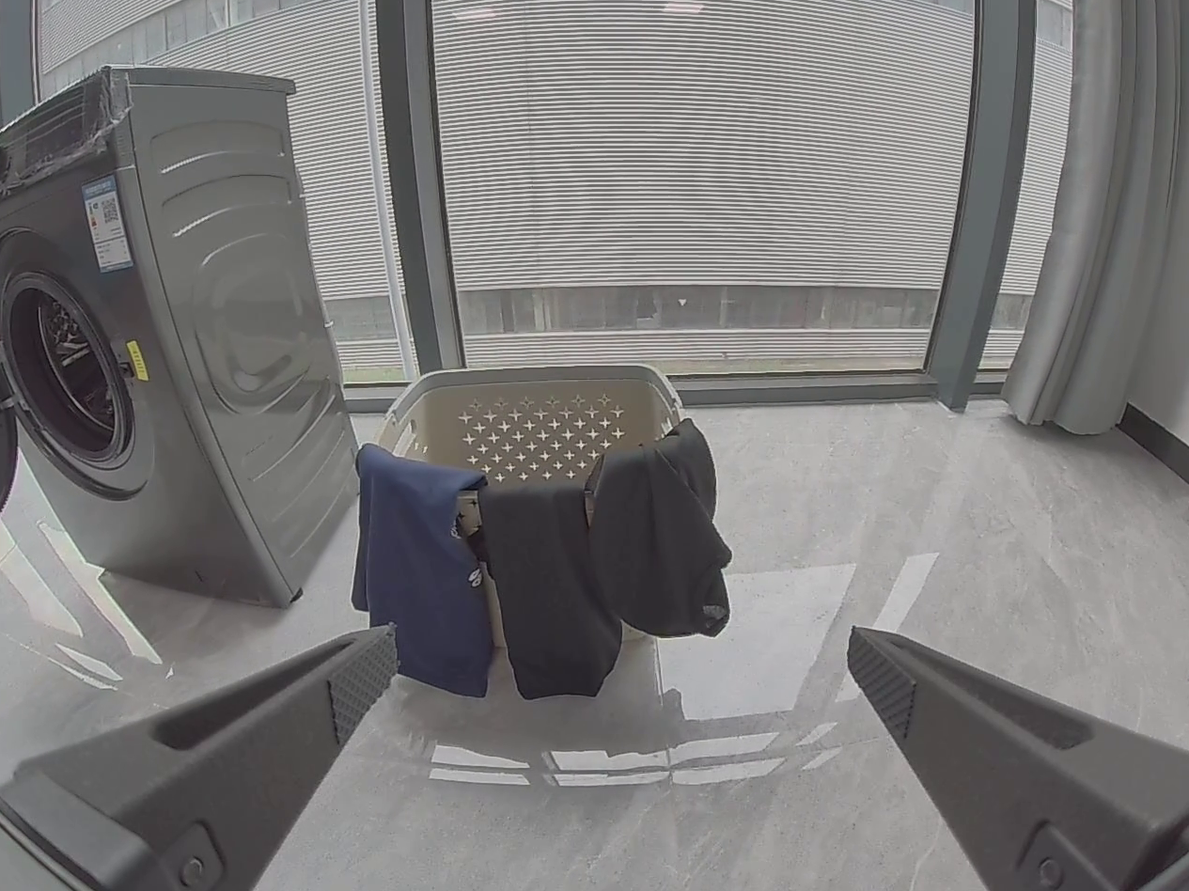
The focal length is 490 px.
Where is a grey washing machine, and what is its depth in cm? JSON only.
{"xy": [160, 306], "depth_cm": 46.0}
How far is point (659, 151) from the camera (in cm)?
111.9
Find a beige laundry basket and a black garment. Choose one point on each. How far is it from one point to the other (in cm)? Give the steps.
Beige laundry basket: at (533, 427), depth ~ 76.9 cm
Black garment: at (611, 553), depth ~ 51.7 cm
Offset in the image plane ~ 17.0 cm
Depth offset = 76.9 - 51.7 = 25.2 cm
Straight-line distance = sqrt(offset in the image plane**2 + depth offset**2) = sqrt(17.0**2 + 25.2**2) = 30.4 cm
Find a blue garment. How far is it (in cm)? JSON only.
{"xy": [418, 571], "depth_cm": 50.5}
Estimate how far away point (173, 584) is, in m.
0.682
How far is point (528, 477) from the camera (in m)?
0.814
